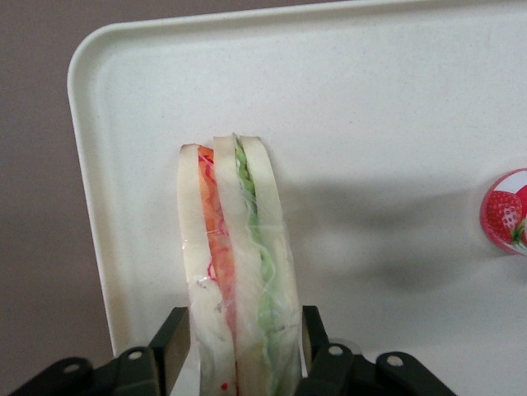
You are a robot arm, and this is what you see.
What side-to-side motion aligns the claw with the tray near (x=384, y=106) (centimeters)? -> From here, 7.8 centimeters right.
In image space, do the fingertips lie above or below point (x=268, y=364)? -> The fingertips appear above point (x=268, y=364) in the image.
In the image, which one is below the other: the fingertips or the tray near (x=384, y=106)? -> In the image, the fingertips are below the tray near (x=384, y=106).
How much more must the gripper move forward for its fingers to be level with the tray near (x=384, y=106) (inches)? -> That'd be 1.1 inches.
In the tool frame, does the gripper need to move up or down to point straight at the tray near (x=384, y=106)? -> It's up.
